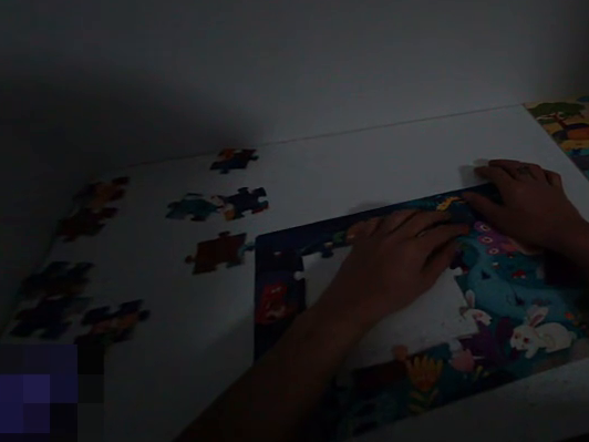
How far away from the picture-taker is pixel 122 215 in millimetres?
520

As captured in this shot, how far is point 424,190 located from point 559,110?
0.26 metres

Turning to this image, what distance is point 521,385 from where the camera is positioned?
237 mm

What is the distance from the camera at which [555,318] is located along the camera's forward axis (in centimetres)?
24.6

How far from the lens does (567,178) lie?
1.017 feet

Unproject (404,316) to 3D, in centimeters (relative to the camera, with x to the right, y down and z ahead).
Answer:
(9.1, 11.0, 30.4)

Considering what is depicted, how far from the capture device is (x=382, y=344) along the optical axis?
300mm

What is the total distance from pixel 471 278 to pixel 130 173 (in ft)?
1.56

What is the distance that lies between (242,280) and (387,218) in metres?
0.16

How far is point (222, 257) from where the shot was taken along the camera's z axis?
0.42 m

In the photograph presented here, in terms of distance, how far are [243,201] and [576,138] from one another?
0.42 meters

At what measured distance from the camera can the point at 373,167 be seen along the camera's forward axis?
0.43 m

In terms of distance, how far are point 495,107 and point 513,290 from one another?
1.135ft

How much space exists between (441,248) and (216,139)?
0.39 meters

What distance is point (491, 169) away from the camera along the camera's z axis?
12.96 inches

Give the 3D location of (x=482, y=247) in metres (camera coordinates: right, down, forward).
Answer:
(0.171, 0.040, 0.306)

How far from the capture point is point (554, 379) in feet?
0.75

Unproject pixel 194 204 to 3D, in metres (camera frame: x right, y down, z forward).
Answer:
(-0.105, -0.029, 0.488)
